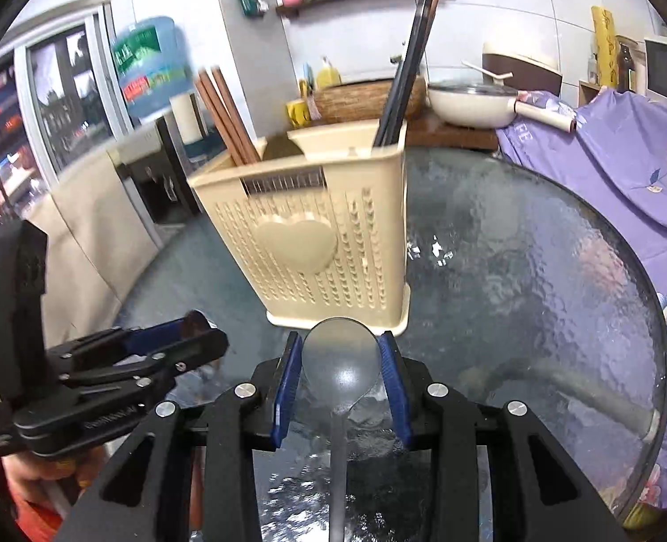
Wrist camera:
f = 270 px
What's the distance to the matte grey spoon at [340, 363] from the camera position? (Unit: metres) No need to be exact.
Around 0.12 metres
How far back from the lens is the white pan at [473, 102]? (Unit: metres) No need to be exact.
Around 0.54 metres
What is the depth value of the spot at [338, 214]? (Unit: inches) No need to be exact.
Around 6 inches
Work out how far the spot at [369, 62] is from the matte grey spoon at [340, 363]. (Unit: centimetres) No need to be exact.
Around 121 centimetres
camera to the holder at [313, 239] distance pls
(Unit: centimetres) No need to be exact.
Around 17 centimetres
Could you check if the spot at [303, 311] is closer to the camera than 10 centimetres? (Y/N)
N
